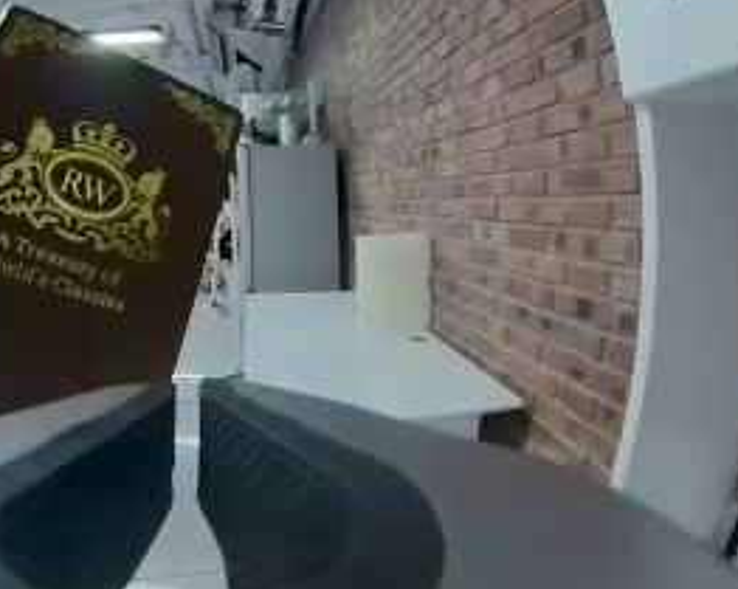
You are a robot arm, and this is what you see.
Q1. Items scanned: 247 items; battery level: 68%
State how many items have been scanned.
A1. 247 items have been scanned.

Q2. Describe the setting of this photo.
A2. An indoor workspace with white tables.

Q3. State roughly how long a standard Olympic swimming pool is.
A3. An Olympic swimming pool is 50 metres long.

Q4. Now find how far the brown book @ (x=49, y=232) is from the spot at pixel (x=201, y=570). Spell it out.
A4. One hundred thirty-six centimetres

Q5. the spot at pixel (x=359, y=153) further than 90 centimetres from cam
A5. Yes

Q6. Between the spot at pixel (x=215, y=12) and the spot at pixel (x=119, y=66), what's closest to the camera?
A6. The spot at pixel (x=119, y=66)

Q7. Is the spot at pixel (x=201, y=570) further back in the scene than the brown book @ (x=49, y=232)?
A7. Yes

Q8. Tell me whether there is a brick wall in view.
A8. Yes, a brick wall is in view.

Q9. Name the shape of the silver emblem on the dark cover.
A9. The emblem is gold, a crowned crest.

